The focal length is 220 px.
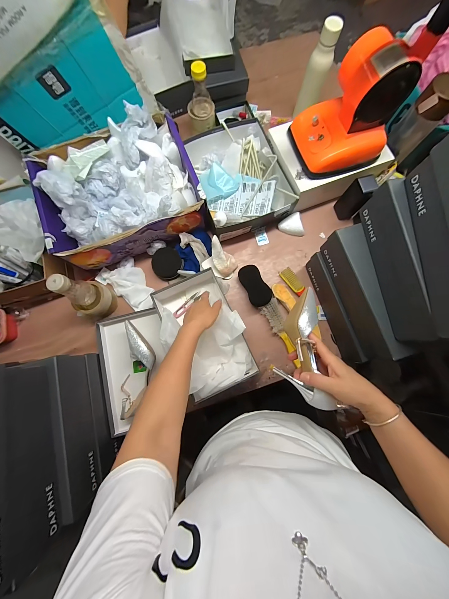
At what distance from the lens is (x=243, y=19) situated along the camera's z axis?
5.719ft

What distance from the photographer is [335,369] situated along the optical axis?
0.354 m

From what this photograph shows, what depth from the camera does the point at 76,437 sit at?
43.9cm

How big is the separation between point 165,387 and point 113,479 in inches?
4.97

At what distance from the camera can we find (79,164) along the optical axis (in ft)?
1.907

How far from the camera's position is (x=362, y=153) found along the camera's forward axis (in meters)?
0.561

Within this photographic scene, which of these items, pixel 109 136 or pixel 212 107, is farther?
pixel 212 107

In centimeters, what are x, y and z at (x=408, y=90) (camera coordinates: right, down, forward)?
(38.9, -44.2, 45.5)

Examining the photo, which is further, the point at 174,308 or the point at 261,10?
the point at 261,10

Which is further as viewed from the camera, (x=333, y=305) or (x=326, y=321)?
(x=326, y=321)

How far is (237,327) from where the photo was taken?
517 mm

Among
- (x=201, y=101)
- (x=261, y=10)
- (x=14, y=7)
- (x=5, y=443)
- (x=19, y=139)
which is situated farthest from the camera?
(x=261, y=10)

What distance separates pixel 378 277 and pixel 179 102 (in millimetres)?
810

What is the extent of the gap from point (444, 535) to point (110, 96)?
100.8 cm

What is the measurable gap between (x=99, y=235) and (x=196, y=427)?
2.548 ft

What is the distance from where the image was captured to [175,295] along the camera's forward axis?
63.8cm

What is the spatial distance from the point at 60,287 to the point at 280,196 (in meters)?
0.646

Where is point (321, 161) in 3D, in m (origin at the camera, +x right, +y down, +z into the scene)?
(0.252, -0.359, 0.558)

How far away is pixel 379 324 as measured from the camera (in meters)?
0.443

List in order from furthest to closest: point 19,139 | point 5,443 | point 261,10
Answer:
point 261,10
point 19,139
point 5,443

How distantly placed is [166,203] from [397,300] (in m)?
0.533

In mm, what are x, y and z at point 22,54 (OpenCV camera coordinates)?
(-389, -471, 414)

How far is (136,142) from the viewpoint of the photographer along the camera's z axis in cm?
56.6
